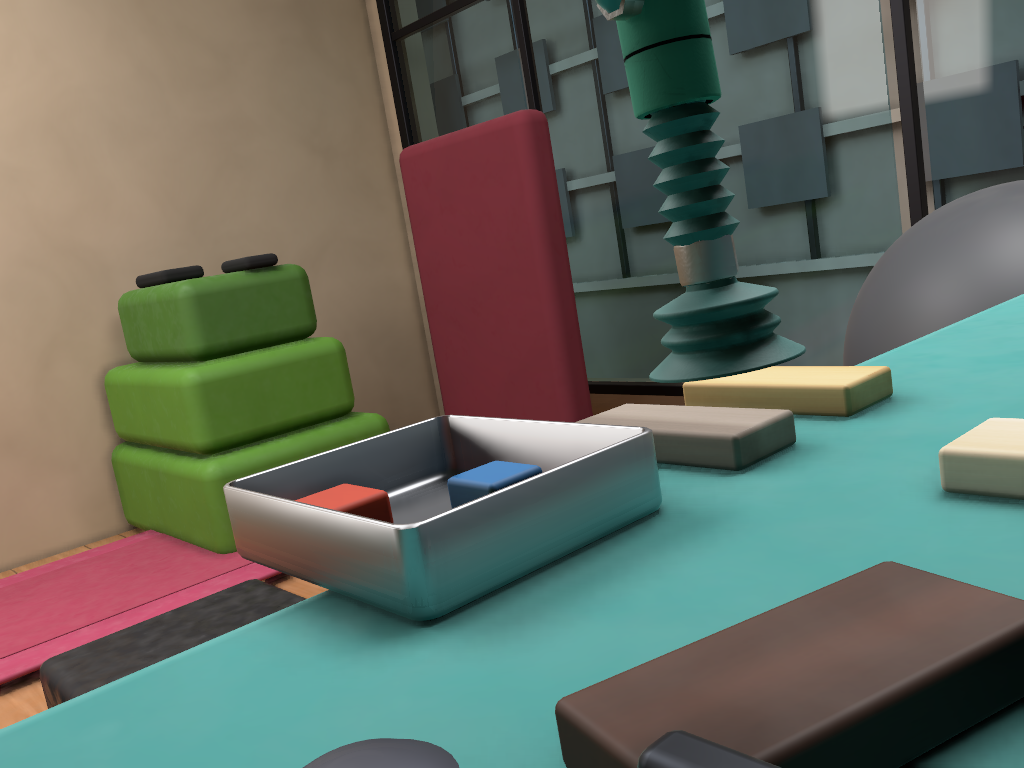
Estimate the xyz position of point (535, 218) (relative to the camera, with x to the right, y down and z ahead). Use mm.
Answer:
(75, -526, 2902)

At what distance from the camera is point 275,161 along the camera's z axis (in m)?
4.028

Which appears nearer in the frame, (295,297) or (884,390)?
(884,390)

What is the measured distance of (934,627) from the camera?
211 mm

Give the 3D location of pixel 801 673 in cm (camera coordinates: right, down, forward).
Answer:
(6.4, 6.4, 20.1)

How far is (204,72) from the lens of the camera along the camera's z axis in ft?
12.513

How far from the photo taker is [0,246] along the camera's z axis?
10.914 feet

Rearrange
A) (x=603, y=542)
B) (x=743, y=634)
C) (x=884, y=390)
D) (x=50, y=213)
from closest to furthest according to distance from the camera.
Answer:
(x=743, y=634) < (x=603, y=542) < (x=884, y=390) < (x=50, y=213)

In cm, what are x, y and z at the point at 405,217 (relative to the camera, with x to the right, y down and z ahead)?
(-52.1, -81.5, 447.0)

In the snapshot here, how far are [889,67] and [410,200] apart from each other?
1674mm

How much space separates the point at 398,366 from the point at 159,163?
4.642 ft

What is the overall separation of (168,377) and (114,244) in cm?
87.1

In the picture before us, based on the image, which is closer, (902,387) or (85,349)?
(902,387)

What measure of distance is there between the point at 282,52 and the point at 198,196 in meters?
0.783

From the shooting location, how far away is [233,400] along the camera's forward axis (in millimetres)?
3015

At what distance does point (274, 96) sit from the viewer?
4.021 meters

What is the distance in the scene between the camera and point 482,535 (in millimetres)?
318

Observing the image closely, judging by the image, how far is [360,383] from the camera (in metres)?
4.325

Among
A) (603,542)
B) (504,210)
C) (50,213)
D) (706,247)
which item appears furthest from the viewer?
(50,213)

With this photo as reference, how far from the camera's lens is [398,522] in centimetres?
41.8

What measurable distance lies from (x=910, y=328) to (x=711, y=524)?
4.728ft

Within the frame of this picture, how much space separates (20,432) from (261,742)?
11.771 ft

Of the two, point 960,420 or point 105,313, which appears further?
point 105,313
